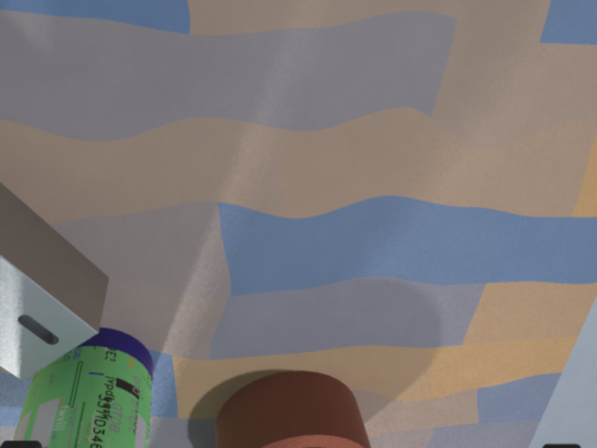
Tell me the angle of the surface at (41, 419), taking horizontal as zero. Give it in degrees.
approx. 90°

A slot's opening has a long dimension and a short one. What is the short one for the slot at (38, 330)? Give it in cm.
approx. 0.6 centimeters

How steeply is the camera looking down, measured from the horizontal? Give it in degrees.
approx. 57°

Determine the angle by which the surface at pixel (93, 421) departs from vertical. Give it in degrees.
approx. 0°

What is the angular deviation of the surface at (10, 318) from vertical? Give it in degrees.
approx. 90°

